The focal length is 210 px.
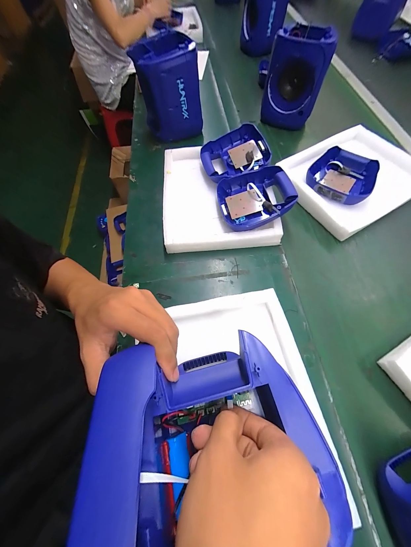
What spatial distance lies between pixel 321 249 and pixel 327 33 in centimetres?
60.8

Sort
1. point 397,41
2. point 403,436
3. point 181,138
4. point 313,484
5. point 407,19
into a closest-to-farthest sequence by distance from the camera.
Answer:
1. point 313,484
2. point 403,436
3. point 181,138
4. point 397,41
5. point 407,19

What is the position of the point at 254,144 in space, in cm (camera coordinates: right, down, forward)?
(14.2, -37.4, 59.9)

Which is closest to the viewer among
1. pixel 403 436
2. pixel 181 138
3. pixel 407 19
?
pixel 403 436

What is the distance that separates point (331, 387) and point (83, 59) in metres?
1.86

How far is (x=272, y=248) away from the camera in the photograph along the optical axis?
0.52 metres

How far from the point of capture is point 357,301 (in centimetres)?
46.9

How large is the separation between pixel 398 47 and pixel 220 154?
46.47 inches

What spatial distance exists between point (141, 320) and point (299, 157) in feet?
2.25

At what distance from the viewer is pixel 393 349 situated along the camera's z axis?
16.27 inches

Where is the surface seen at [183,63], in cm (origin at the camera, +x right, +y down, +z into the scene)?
(-6.1, -57.2, 56.2)

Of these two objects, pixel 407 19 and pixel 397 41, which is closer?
pixel 397 41

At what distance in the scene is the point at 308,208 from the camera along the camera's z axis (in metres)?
0.57

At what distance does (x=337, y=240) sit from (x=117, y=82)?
1.52m

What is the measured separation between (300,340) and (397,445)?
222 mm

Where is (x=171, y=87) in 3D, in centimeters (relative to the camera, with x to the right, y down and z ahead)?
(-9.7, -53.4, 59.1)

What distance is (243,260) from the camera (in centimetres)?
51.0

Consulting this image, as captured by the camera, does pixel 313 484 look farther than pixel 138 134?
No

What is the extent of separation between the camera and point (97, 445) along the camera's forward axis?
0.14 meters

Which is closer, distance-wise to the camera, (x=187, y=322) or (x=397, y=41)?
(x=187, y=322)

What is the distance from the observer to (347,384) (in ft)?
1.30

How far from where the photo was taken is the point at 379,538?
0.30 meters

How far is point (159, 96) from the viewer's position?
0.59m
